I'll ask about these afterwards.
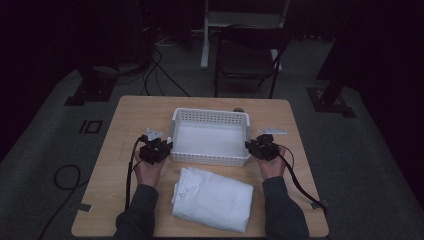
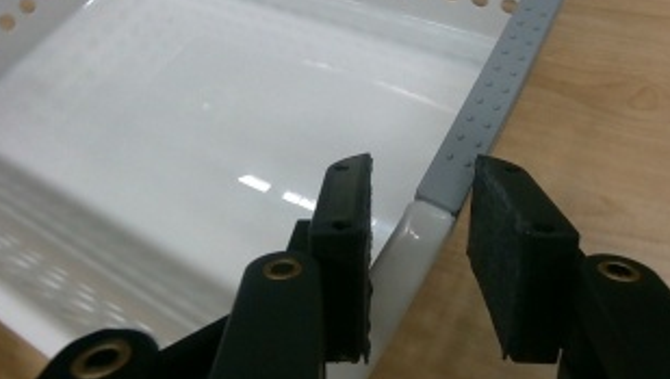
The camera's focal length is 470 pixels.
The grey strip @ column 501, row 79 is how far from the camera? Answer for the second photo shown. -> Around 12.5 cm.
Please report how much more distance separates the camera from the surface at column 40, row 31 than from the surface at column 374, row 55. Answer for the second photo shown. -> Estimated 5.5 cm.
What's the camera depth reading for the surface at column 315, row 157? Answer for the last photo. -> Maybe 21.6 cm.
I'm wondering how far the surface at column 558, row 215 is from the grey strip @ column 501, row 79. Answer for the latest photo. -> Roughly 6.2 cm in a straight line.
